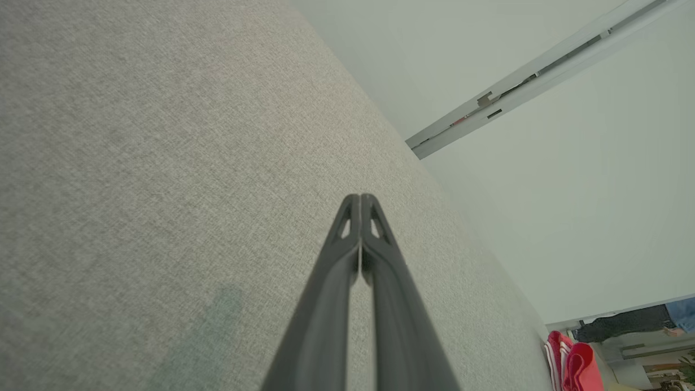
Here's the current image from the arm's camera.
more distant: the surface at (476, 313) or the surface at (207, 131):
surface at (476, 313)
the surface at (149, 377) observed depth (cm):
11.6
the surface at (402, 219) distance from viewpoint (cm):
30.2
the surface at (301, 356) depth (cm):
5.2
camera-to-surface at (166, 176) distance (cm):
14.8
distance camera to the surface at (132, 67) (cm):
15.7
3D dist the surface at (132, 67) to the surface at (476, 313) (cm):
40.7
